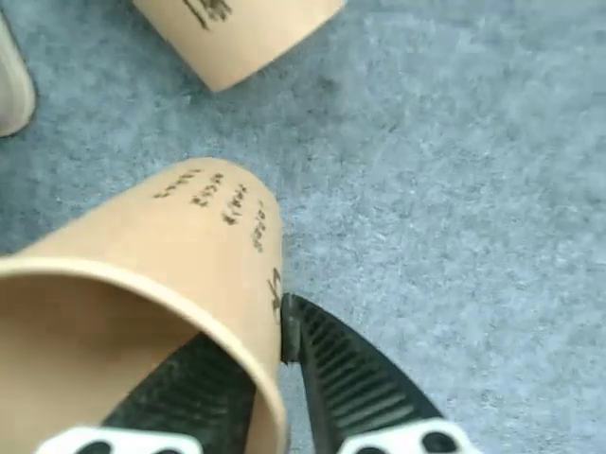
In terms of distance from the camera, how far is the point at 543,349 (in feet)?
0.762

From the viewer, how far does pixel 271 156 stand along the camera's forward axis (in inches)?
7.62

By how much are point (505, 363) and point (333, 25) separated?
0.639 feet

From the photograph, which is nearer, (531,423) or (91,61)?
(91,61)

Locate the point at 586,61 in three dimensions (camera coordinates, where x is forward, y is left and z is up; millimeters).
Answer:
(182, -121, 68)

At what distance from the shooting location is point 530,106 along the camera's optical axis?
0.189 metres

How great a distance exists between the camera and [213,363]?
0.097m

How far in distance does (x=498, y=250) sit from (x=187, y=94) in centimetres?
16.2

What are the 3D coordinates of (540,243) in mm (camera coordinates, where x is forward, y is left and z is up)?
(209, -116, -10)

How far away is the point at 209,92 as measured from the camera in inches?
7.20

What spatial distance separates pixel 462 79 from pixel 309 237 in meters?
0.097

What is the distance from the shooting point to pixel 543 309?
0.223 m

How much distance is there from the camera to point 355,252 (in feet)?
0.692

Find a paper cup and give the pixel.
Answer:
(180, 255)

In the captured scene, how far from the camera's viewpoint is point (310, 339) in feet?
0.360

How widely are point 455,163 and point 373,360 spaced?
0.127 metres

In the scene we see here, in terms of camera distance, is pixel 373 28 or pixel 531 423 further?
pixel 531 423
